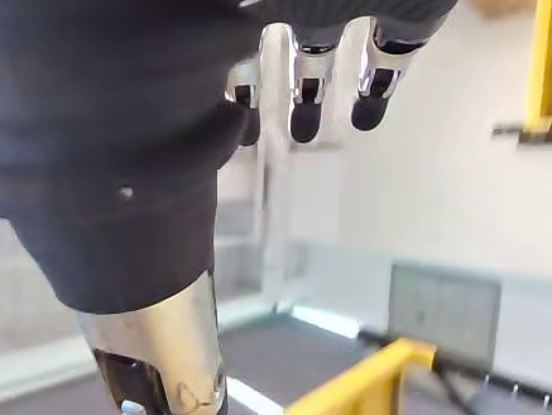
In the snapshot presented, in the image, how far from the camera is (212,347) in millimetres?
79

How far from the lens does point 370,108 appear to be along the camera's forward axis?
19.7cm

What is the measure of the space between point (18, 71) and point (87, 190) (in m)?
0.02

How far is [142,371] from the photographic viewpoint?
0.07 m

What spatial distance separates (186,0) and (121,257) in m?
0.04

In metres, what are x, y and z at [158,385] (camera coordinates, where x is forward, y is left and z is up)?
(0.070, 0.022, -0.033)

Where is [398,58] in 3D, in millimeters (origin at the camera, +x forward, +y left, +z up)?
(153, -46, 56)

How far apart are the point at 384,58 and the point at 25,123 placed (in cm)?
13.5

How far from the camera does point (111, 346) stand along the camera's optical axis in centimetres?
6.5

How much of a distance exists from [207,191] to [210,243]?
10 millimetres

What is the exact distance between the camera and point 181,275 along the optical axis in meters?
0.07

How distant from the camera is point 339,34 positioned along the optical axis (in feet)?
0.41

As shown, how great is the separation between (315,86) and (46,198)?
15.3cm

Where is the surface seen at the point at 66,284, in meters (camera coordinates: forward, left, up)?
(0.060, 0.034, -0.012)

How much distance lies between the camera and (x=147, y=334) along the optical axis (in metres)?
0.07

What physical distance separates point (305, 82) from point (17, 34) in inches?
5.84

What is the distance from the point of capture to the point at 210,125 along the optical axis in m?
0.07

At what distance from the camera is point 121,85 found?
0.05 m
